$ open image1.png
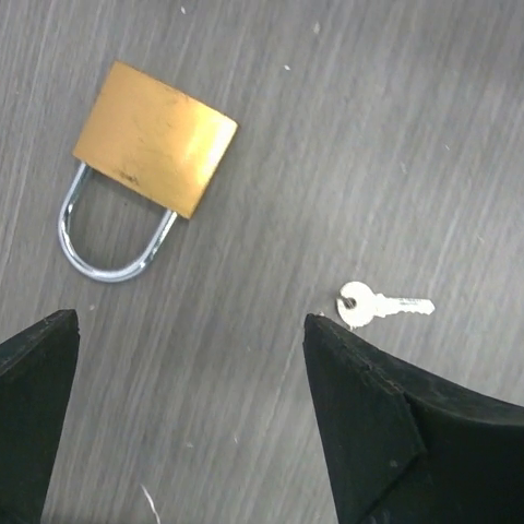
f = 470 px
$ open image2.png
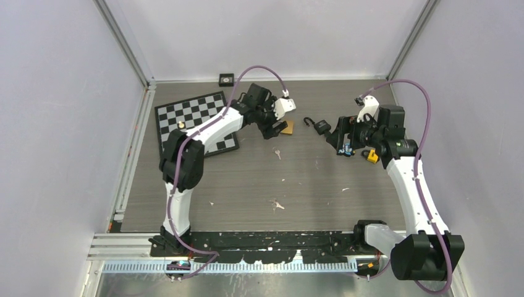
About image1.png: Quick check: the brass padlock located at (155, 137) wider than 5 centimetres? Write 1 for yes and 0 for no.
1
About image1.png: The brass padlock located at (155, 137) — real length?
10.0 centimetres
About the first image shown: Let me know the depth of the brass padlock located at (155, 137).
21.8 centimetres
